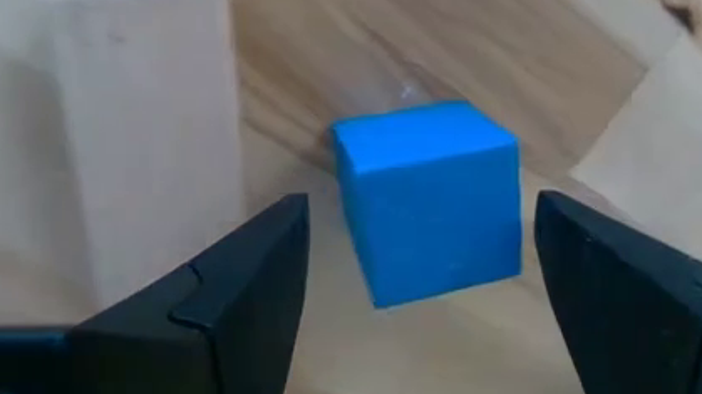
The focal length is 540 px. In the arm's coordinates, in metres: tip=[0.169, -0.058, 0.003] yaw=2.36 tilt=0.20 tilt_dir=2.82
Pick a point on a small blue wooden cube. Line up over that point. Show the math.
Small blue wooden cube: at (429, 200)
Spot straight below the gripper: (426, 214)
Offset right in the picture: about -0.001 m
Offset up in the picture: about 0.006 m
Picture right, in the arm's axes = (cos(yaw), sin(yaw)) = (cos(2.36), sin(2.36)) = (-0.710, 0.704)
Picture up, in the arm's axes = (-sin(yaw), cos(yaw)) = (-0.704, -0.710)
Move = offset right * picture right + offset up * picture up = -0.001 * (-0.710, 0.704) + 0.006 * (-0.704, -0.710) = (-0.004, -0.005) m
Target = tip + move = (0.169, -0.058) + (-0.004, -0.005) = (0.165, -0.063) m
Length of the move = sqrt((-0.004)^2 + (-0.005)^2) = 0.006 m
Lined up to begin with (within 0.02 m)? 0.006 < 0.02, so yes
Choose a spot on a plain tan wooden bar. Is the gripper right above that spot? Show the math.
Plain tan wooden bar: at (141, 121)
Spot straight below the gripper: (426, 214)
Offset right in the picture: about -0.054 m
Offset up in the picture: about 0.019 m
Picture right, in the arm's axes = (cos(yaw), sin(yaw)) = (cos(2.36), sin(2.36)) = (-0.710, 0.704)
Picture up, in the arm's axes = (-sin(yaw), cos(yaw)) = (-0.704, -0.710)
Move = offset right * picture right + offset up * picture up = -0.054 * (-0.710, 0.704) + 0.019 * (-0.704, -0.710) = (0.025, -0.052) m
Target = tip + move = (0.169, -0.058) + (0.025, -0.052) = (0.194, -0.110) m
Length of the move = sqrt(0.025^2 + (-0.052)^2) = 0.058 m
Lined up (within 0.02 m)? 0.058 >= 0.02, so no
